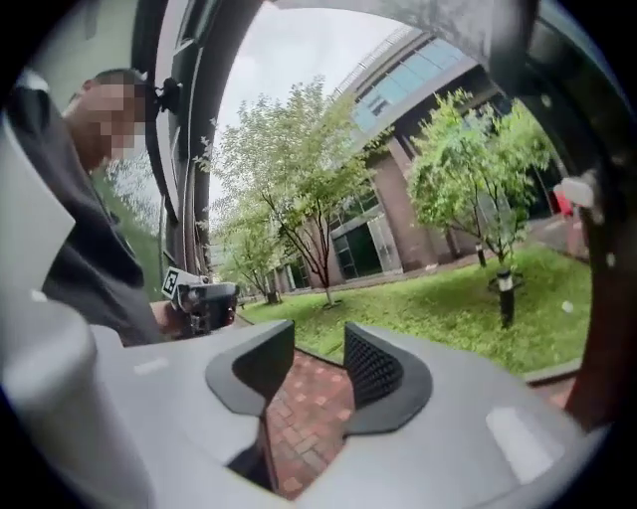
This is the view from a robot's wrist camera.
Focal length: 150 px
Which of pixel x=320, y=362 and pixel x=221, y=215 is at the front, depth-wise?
pixel x=320, y=362
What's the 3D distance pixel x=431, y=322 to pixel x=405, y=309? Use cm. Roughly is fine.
74
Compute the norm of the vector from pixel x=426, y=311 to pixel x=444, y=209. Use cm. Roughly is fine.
152
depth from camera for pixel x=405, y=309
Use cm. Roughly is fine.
230
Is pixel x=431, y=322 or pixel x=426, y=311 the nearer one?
pixel x=431, y=322
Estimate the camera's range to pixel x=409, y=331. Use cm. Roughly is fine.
161
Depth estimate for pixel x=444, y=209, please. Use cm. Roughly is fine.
169
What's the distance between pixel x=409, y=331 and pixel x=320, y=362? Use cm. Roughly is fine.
120
